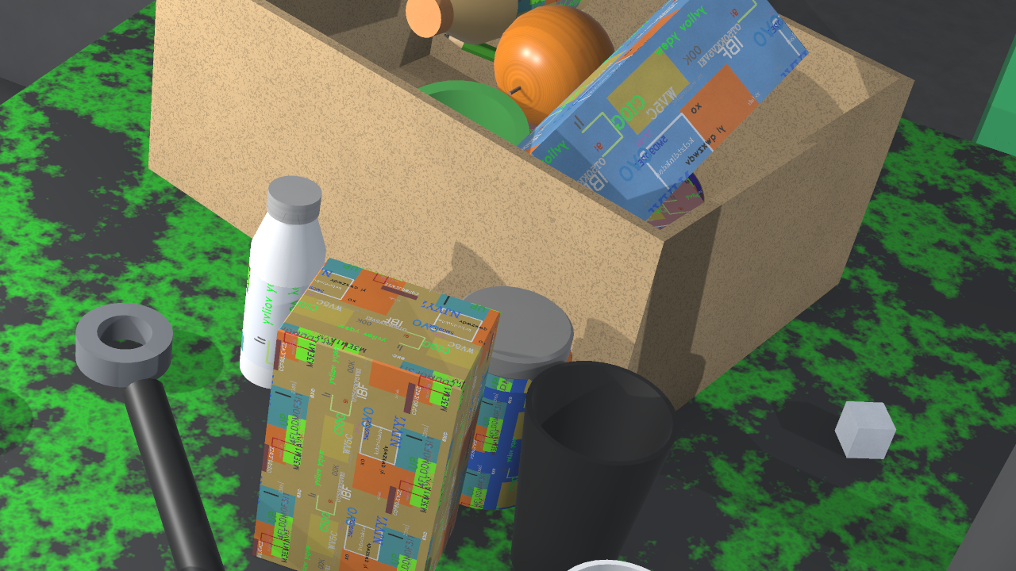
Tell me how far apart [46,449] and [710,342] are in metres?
0.400

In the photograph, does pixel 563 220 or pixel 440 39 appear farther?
pixel 440 39

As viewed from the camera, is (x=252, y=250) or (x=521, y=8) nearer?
(x=252, y=250)

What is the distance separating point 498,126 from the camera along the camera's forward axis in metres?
1.027

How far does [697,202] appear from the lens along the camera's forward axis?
41.45 inches

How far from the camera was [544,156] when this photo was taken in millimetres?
888

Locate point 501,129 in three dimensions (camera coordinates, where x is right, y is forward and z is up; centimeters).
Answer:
(-0.4, 102.6, 10.1)

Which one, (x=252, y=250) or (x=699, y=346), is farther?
(x=699, y=346)

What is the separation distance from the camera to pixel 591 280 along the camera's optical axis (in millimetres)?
883

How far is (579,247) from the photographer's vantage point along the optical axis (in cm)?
87.9

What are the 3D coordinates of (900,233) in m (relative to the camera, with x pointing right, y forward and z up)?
(0.302, 1.216, 0.040)

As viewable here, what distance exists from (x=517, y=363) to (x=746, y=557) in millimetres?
190

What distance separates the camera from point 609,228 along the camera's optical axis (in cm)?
86.0

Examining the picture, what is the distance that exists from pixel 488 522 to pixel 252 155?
0.992 ft

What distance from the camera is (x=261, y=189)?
1038 millimetres

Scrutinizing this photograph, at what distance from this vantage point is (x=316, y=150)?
3.243ft

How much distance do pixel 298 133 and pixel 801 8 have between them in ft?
8.815
